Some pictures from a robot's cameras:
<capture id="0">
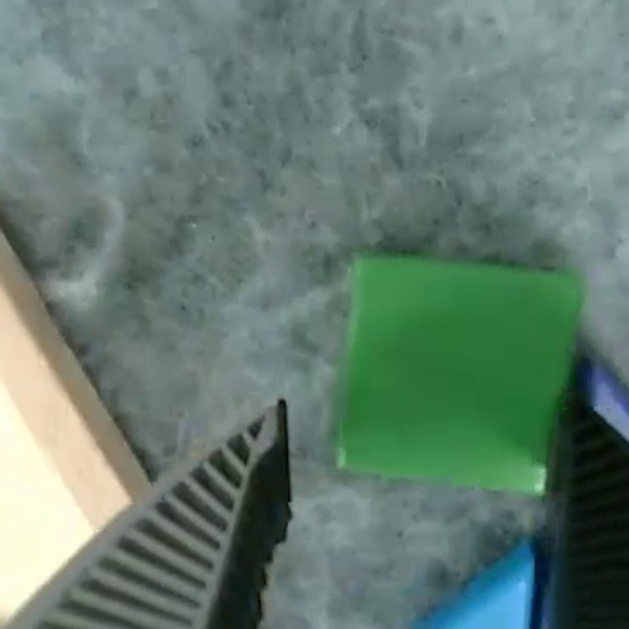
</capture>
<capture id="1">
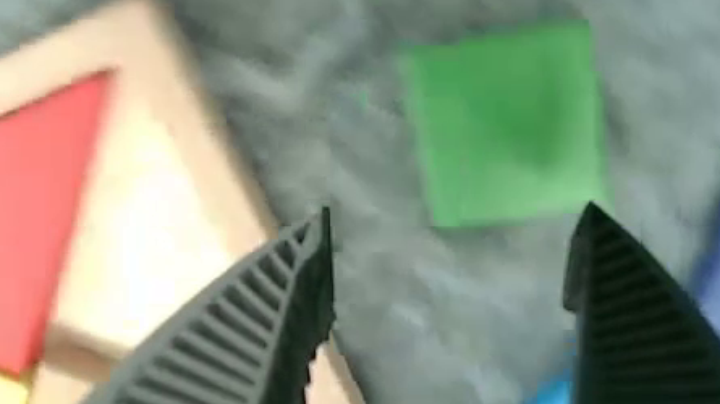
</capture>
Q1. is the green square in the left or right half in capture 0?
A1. Right

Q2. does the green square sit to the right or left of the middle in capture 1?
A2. Right

